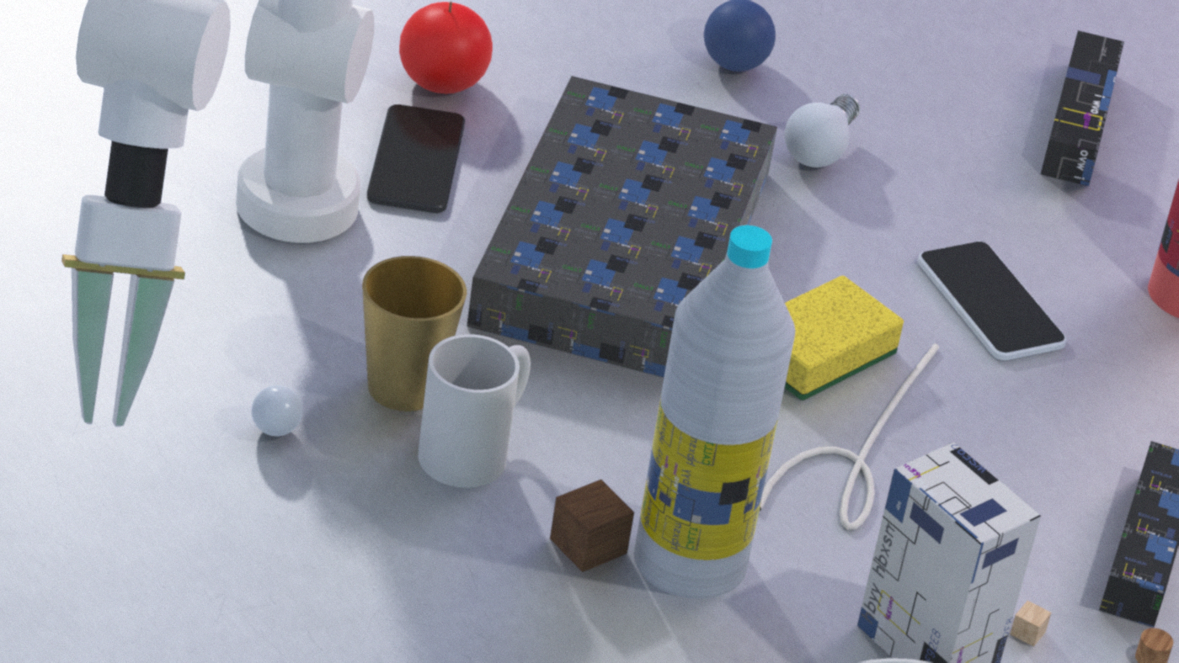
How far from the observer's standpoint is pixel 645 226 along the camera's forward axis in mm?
2746

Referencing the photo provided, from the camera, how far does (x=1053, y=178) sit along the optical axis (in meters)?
2.966

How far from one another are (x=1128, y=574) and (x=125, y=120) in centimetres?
83.5

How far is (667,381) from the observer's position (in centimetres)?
238.6

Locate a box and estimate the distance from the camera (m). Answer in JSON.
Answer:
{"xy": [618, 223], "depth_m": 2.745}

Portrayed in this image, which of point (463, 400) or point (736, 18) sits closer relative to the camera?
point (463, 400)

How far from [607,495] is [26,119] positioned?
2.270ft

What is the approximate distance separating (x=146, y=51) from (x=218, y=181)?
55.7cm

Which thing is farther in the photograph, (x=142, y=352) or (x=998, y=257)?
(x=998, y=257)

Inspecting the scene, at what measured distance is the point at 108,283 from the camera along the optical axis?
7.588ft

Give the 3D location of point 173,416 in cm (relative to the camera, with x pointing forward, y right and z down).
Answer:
(256.8, -32.6, 6.6)

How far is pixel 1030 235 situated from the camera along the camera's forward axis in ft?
9.494

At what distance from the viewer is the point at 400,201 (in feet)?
9.217

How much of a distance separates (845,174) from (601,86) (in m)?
0.233

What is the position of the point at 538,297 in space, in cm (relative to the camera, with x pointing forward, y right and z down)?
(266.1, -4.1, -2.8)

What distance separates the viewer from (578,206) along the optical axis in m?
2.757

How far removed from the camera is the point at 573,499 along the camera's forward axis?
2.482 meters

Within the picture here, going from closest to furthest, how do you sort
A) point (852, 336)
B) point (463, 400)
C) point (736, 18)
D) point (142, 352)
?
point (142, 352), point (463, 400), point (852, 336), point (736, 18)

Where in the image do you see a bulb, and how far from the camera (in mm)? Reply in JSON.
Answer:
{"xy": [821, 130], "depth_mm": 2896}
